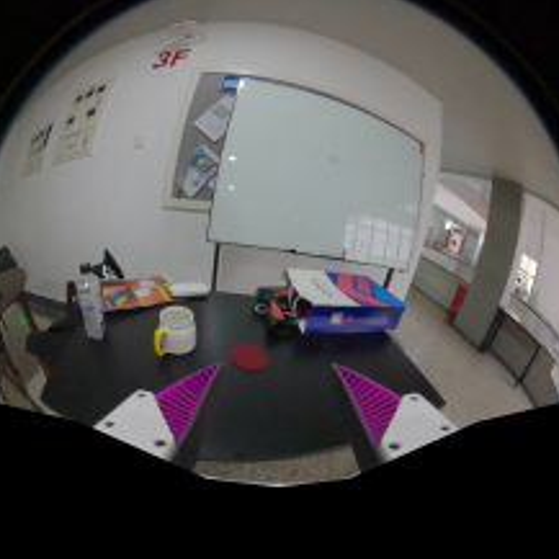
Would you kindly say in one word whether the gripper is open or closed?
Open
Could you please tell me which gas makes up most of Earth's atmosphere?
Nitrogen
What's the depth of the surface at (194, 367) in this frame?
44.2 centimetres.
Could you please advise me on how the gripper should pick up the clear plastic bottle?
Grip it gently around its middle and keep it upright so that it isn't crushed or tipped over.
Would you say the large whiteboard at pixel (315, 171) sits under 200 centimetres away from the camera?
Yes.
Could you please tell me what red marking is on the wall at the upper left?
The characters "3F"
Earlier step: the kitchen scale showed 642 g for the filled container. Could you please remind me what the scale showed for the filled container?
642 g
